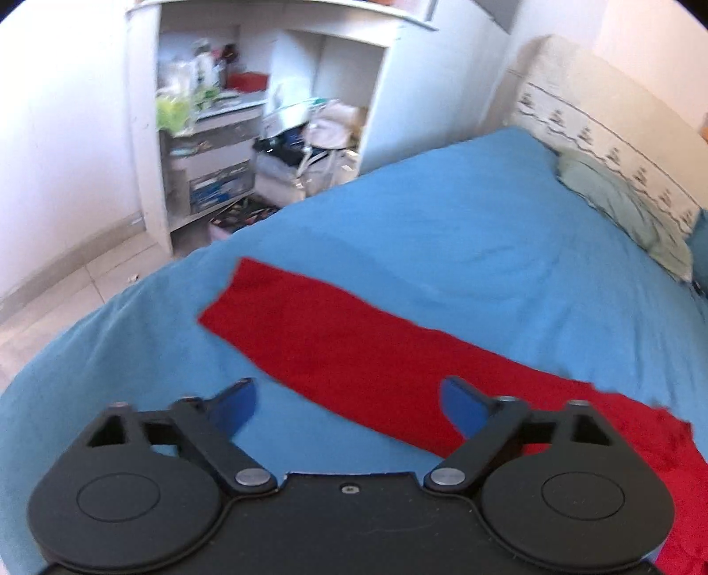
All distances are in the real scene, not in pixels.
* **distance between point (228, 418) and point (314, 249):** 10.5 in
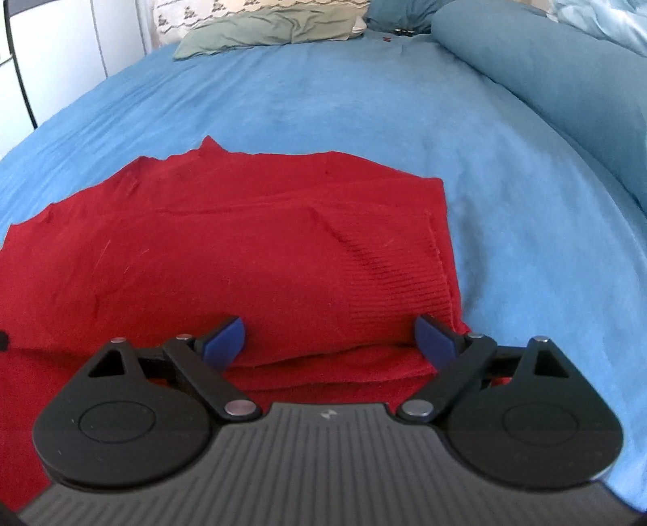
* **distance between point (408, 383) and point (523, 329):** 3.4 in
